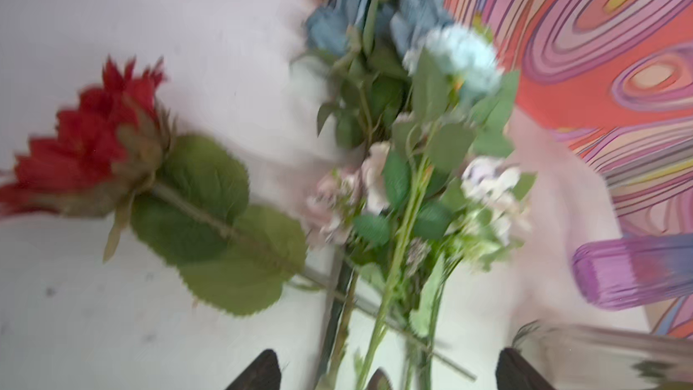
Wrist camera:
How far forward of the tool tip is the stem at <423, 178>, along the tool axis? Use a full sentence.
The forward offset of the stem at <423, 178> from the gripper's fingertips along the approach axis is 13 centimeters.
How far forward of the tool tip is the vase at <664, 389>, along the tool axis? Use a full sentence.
The forward offset of the vase at <664, 389> from the gripper's fingertips along the approach axis is 9 centimeters.
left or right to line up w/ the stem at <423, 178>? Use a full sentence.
In this image, the stem at <423, 178> sits on the gripper's right.
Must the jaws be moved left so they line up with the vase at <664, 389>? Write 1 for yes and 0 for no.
0
